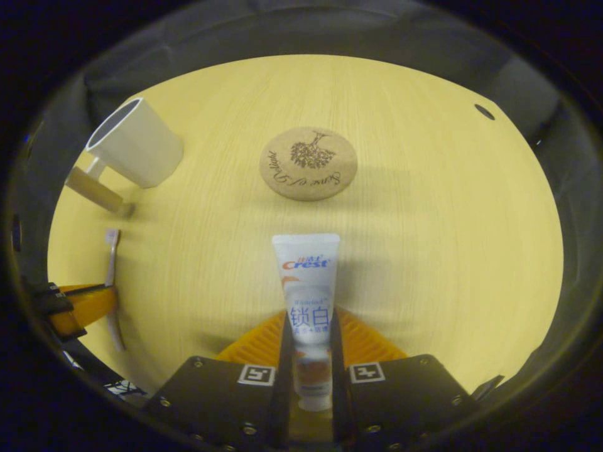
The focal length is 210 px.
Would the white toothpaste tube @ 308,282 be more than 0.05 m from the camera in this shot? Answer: Yes
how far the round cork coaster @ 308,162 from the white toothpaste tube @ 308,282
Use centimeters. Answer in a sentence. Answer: The straight-line distance between the round cork coaster @ 308,162 and the white toothpaste tube @ 308,282 is 12.4 cm.
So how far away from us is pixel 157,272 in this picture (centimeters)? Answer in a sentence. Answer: Pixel 157,272 is at a depth of 15.5 cm.
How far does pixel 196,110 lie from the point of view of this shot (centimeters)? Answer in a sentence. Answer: From the lens, pixel 196,110 is about 22.4 cm away.
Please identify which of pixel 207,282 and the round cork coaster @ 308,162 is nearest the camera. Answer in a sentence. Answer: Comparing pixel 207,282 with the round cork coaster @ 308,162, the nearer to the camera is pixel 207,282.
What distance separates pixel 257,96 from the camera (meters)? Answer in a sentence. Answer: In camera coordinates, pixel 257,96 has a depth of 0.225 m.
